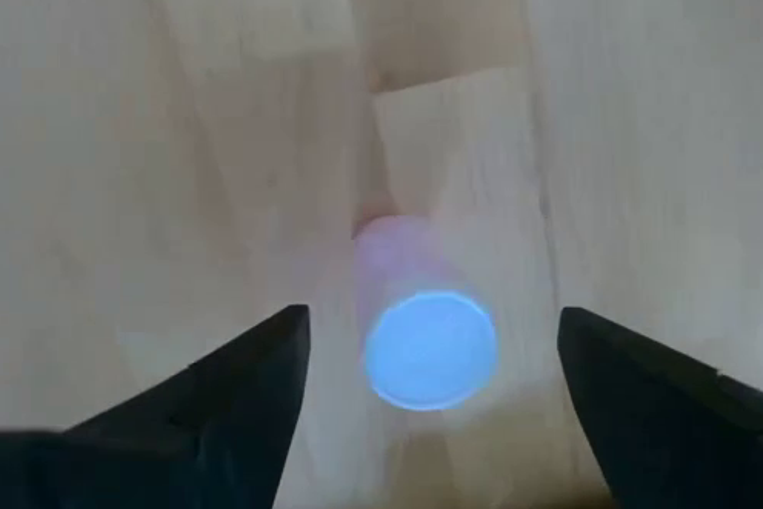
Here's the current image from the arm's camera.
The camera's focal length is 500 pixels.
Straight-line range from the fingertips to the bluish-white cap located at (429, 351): 1.6 centimeters.
